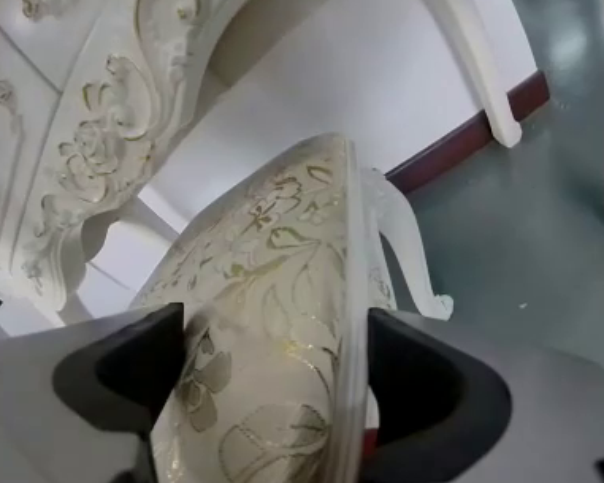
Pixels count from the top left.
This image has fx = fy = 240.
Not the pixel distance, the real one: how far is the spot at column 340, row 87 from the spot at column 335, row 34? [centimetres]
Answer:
Looks like 12.0 cm.
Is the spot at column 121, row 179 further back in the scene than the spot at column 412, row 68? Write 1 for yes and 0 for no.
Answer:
0
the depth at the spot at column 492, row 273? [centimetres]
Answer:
46.2 cm or so.
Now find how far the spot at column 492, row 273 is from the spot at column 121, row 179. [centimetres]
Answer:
Approximately 64.2 cm.
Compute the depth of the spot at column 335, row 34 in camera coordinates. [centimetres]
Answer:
38.6 cm or so.
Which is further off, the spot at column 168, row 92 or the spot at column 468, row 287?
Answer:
The farther one is the spot at column 468, row 287.
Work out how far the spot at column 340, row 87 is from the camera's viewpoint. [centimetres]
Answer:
Close to 47.0 cm.
